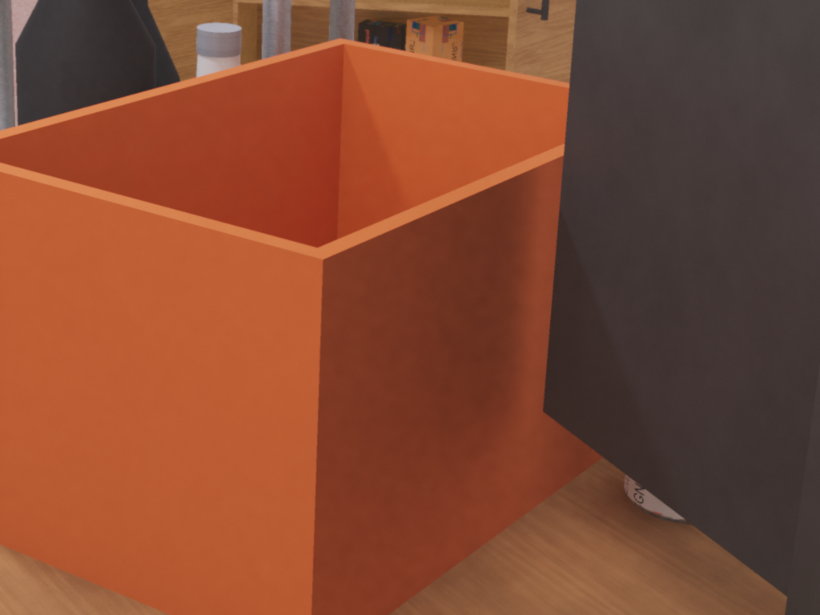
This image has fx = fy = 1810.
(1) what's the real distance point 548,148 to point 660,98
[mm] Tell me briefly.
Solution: Between point 548,148 and point 660,98, the distance is 295 mm.
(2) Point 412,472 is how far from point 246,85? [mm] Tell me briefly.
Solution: The Euclidean distance from point 246,85 to point 412,472 measures 330 mm.
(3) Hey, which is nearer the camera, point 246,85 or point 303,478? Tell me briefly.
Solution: The nearer to the camera, of point 246,85 and point 303,478, is point 303,478.
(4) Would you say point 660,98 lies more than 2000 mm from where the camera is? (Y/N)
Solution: N.
